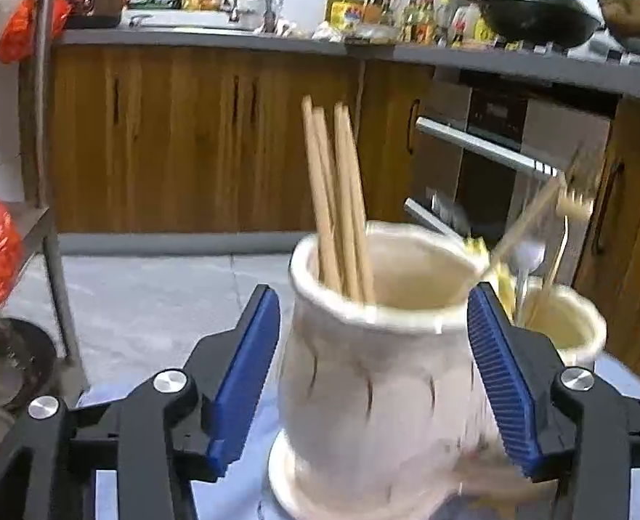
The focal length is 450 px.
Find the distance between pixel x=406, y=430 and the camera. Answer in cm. 16 centimeters
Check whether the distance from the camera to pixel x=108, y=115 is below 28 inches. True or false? false
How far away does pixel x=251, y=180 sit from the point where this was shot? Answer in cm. 152 centimeters
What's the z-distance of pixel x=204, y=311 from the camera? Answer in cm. 131 centimeters
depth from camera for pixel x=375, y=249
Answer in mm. 211 millimeters
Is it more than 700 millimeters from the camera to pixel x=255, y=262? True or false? true
